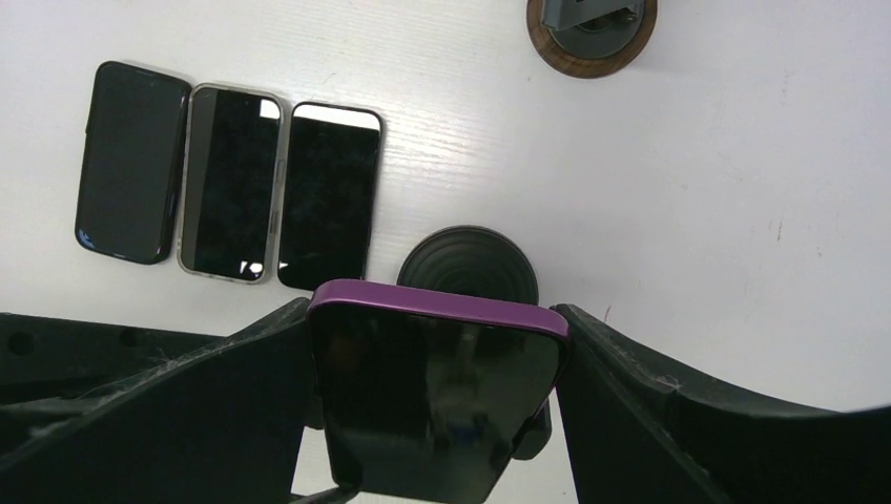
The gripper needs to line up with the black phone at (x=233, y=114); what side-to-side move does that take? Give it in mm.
158 millimetres left

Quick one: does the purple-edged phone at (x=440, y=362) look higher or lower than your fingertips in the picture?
lower

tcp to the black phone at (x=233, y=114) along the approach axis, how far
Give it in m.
about 0.218 metres

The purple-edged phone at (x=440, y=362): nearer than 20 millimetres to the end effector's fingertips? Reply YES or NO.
NO

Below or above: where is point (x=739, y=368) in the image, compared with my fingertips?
below

